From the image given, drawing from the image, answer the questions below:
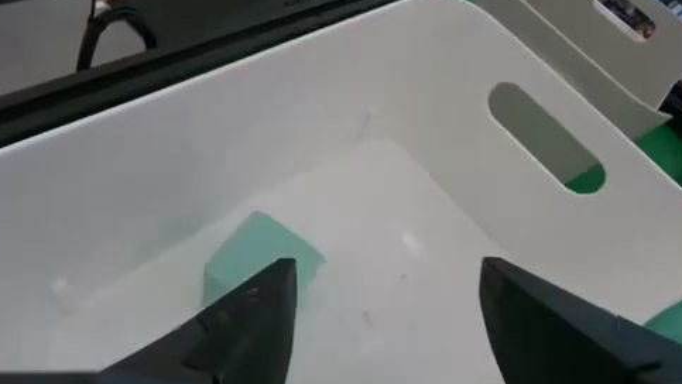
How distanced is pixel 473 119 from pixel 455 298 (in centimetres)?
8.4

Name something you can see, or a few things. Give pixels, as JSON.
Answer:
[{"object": "mint block", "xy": [259, 260]}]

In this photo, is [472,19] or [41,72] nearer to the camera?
[472,19]

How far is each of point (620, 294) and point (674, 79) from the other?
281 millimetres

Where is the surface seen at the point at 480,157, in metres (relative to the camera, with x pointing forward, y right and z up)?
(0.218, 0.066, 0.016)

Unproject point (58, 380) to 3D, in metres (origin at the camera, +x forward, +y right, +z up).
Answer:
(0.035, -0.022, -0.015)

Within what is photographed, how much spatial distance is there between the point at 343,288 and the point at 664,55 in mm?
349

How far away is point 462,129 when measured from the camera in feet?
0.72

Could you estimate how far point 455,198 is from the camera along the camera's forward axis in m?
0.24

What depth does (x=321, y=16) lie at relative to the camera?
292 millimetres

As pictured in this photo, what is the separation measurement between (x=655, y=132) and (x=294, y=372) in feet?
1.36

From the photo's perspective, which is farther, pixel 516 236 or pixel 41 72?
pixel 41 72

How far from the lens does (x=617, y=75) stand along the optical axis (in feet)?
1.29

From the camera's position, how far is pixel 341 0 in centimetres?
31.1

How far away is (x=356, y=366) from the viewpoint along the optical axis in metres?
0.18

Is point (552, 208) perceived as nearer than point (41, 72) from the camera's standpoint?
Yes

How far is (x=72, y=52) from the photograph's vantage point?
1.29 meters

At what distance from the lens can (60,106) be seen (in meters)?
0.18
